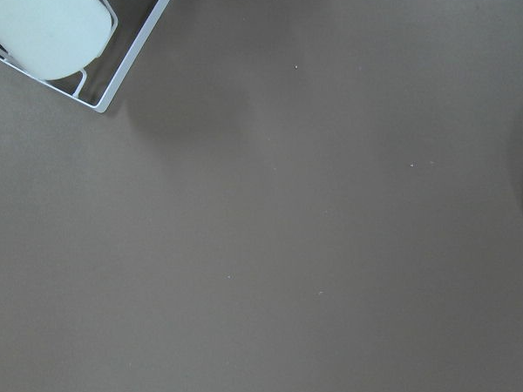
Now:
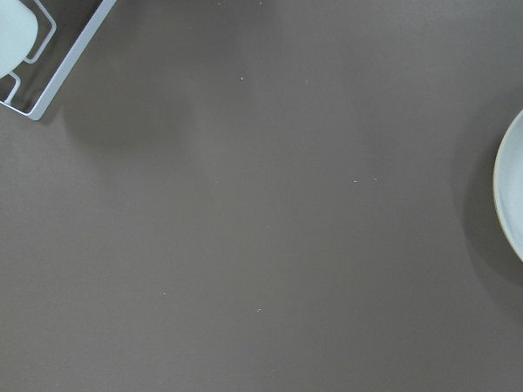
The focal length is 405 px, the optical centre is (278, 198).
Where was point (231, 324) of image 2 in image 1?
[293, 305]
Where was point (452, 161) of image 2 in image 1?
[509, 143]
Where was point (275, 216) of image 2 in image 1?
[332, 200]
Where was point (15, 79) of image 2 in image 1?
[82, 74]
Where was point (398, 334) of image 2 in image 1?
[459, 315]
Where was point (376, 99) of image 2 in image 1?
[430, 83]
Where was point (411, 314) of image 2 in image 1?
[471, 294]
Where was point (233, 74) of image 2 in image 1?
[287, 63]
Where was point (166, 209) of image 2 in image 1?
[227, 195]
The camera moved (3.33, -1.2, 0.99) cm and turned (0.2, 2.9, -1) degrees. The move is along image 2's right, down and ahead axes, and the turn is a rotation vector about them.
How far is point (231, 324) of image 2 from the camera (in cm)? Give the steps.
In image 1: (293, 305)
Lens distortion: small
Without the rotation = (293, 305) rotated by (-0.2, -2.9, 1) degrees = (271, 307)
Parallax in x = 271 − 231 = 40 px
Pixels from centre = 271 − 278 = -7 px
Depth = (focal length × move right − pixels from centre × move ahead) / parallax = (405 × 3.33 − (-7) × 0.99) / 40 = (1348.65 − (-6.93)) / 40 = 1355.58 / 40 = 33.9 cm
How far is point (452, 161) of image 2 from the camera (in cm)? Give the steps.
In image 1: (509, 143)
Lens distortion: small
Without the rotation = (509, 143) rotated by (-0.2, -2.9, 1) degrees = (483, 150)
Parallax in x = 483 − 452 = 31 px
Pixels from centre = 483 − 278 = 205 px
Depth = (focal length × move right − pixels from centre × move ahead) / parallax = (405 × 3.33 − 205 × 0.99) / 31 = (1348.65 − 202.95) / 31 = 1145.7 / 31 = 37.0 cm
